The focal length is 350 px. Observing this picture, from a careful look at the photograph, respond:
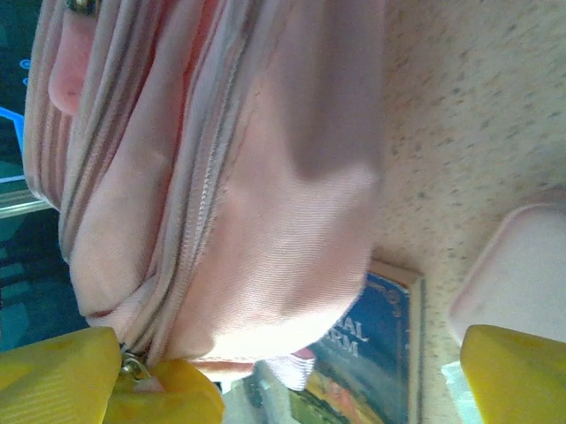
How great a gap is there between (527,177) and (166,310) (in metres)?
0.163

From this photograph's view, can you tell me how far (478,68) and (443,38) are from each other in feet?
0.078

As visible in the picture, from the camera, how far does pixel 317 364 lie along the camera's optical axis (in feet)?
1.010

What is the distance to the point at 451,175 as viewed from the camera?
0.604ft

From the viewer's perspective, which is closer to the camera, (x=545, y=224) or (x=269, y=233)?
(x=269, y=233)

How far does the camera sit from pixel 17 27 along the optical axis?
17.17 inches

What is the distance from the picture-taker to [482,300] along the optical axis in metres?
0.161

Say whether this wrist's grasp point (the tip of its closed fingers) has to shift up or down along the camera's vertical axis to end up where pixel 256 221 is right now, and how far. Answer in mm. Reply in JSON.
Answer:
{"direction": "up", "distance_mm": 33}

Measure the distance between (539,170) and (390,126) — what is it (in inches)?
3.20

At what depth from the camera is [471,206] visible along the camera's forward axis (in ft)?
0.587

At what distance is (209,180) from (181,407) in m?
0.075

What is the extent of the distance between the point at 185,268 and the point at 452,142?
0.486 feet

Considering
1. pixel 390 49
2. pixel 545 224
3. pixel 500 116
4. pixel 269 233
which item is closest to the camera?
pixel 269 233

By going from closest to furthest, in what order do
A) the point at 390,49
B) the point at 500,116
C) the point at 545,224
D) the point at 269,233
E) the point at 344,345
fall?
the point at 269,233, the point at 545,224, the point at 500,116, the point at 390,49, the point at 344,345

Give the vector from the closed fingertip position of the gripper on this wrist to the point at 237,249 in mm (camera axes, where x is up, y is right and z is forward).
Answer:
(23, -17, 22)

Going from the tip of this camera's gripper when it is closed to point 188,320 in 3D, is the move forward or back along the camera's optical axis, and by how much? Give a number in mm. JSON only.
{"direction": "forward", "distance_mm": 26}

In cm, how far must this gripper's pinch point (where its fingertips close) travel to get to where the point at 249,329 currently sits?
3.1

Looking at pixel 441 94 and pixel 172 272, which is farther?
pixel 441 94

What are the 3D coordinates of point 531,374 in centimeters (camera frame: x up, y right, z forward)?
(-3.1, 4.9, 6.8)

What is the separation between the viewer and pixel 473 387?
0.089 m

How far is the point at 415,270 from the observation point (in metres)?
0.218

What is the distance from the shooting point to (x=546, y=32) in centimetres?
13.9

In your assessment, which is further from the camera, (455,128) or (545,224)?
(455,128)

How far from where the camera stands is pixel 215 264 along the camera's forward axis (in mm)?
116

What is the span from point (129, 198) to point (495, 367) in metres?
0.116

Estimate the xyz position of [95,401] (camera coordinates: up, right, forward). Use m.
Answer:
(-0.046, -0.046, 0.084)

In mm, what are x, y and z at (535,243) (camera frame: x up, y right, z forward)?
(-11, 101, 138)
